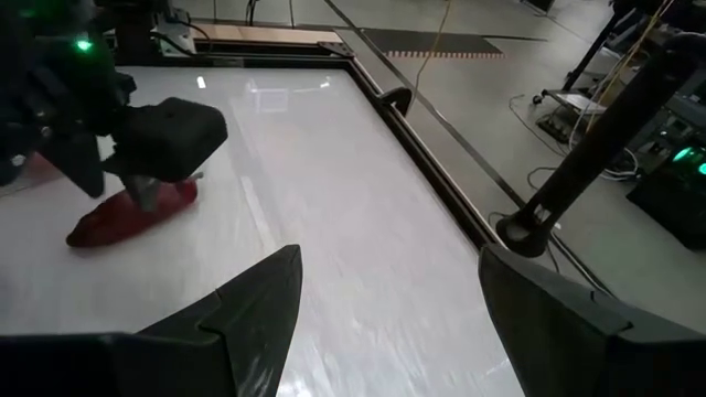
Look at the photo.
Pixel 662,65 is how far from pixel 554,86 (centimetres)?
253

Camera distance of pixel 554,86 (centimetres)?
338

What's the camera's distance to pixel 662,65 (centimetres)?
112

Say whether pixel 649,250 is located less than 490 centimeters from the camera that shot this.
Yep

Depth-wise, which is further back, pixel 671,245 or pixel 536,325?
pixel 671,245

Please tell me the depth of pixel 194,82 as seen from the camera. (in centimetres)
58

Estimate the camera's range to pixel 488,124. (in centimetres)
257

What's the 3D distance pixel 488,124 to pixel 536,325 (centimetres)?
271

